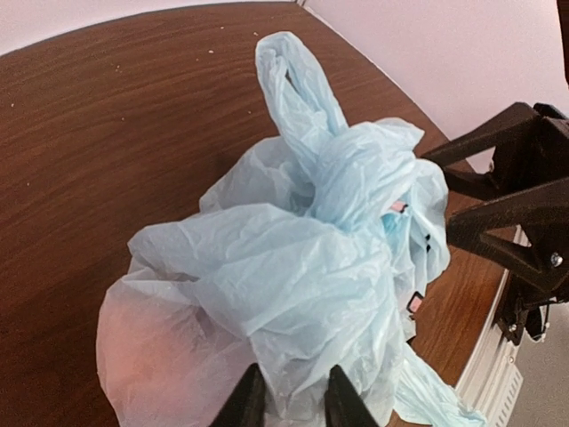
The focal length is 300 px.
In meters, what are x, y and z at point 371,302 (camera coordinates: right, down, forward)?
(0.026, 0.026, 0.092)

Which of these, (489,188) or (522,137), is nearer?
(522,137)

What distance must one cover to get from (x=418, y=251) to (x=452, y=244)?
1.7 cm

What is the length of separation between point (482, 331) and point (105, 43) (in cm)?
65.3

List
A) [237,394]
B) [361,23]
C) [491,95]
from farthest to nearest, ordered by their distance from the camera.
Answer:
[361,23] > [491,95] > [237,394]

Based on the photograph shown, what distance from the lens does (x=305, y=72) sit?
0.138 metres

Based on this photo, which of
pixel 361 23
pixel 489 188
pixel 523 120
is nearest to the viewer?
pixel 523 120

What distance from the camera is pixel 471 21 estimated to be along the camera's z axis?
40.5cm

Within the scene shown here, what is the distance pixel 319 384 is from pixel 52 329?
0.706ft

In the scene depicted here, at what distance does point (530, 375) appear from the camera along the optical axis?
32.1 centimetres

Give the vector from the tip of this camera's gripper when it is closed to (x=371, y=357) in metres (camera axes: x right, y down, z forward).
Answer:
(0.026, -0.007, -0.001)

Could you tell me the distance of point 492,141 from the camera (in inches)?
5.10

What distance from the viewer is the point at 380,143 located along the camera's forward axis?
0.113 meters

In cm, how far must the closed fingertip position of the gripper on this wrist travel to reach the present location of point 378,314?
3.6

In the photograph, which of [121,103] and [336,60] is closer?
[121,103]

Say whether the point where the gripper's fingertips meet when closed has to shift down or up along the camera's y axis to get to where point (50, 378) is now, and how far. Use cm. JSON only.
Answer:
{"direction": "down", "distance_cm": 6.3}

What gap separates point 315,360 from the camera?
0.081 m

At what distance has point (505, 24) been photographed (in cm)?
36.3

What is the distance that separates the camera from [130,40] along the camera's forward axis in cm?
33.6

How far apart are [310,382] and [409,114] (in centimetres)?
52.4

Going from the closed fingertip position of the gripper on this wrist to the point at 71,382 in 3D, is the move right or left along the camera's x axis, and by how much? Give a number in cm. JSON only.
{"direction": "left", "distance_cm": 16.4}

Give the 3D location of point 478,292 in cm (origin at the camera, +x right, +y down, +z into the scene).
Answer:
(25.8, 9.6, 35.2)

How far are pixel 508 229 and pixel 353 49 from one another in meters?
0.470

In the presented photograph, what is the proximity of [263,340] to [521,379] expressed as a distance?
18.10 inches

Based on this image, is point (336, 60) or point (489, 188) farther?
point (336, 60)

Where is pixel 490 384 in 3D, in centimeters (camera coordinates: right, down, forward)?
(25.5, 20.8, 28.8)

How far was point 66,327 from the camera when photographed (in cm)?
17.5
